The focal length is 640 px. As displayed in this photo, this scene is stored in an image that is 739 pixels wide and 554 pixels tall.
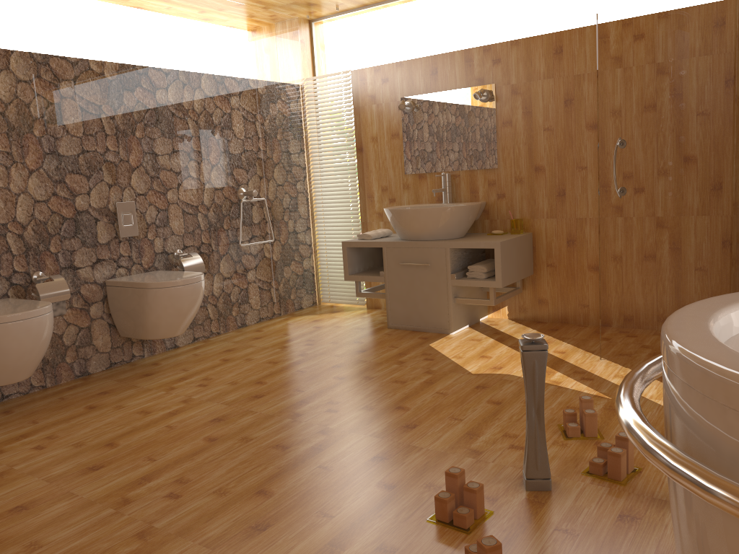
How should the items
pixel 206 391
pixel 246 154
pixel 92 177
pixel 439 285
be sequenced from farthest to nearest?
pixel 246 154 → pixel 439 285 → pixel 92 177 → pixel 206 391

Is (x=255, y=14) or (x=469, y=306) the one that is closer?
(x=469, y=306)

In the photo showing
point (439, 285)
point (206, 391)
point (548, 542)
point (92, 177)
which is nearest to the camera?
point (548, 542)

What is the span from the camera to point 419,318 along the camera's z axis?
403 centimetres

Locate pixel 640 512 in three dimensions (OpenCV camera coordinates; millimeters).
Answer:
(760, 660, 1794)

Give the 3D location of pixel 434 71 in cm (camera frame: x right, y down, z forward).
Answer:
(43, -136, 423)

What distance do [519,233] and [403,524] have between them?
251 centimetres

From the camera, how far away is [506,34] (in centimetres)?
406

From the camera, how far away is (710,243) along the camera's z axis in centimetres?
320

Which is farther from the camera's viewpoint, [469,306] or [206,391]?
[469,306]

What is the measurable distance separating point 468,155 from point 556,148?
59 centimetres

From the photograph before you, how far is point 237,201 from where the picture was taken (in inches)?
172

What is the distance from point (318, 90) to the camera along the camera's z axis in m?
4.80

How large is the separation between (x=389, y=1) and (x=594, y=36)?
154cm

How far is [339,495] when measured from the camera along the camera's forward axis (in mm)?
2003

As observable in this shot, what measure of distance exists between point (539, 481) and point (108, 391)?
2241 millimetres

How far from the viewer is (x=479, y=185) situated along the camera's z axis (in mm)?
4182

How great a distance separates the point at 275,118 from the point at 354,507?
334 centimetres

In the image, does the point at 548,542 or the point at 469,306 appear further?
the point at 469,306

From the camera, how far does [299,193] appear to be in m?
4.88

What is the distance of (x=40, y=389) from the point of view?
10.8 ft

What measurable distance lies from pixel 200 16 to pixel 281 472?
3.07m

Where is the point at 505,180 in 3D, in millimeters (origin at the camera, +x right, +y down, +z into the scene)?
(866, -613, 4075)
